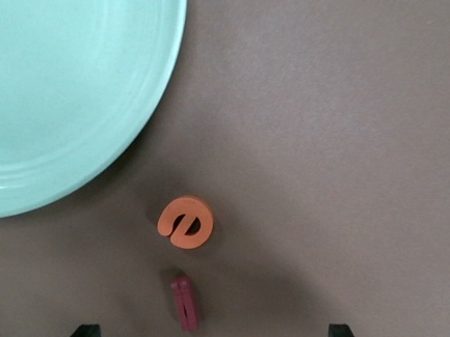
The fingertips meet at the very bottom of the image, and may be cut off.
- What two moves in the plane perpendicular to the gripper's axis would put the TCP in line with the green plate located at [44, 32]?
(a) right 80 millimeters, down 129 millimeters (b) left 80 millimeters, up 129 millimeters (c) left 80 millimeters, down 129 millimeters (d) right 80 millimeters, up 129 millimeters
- (b)
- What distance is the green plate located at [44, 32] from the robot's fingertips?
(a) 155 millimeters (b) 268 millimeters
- (a)
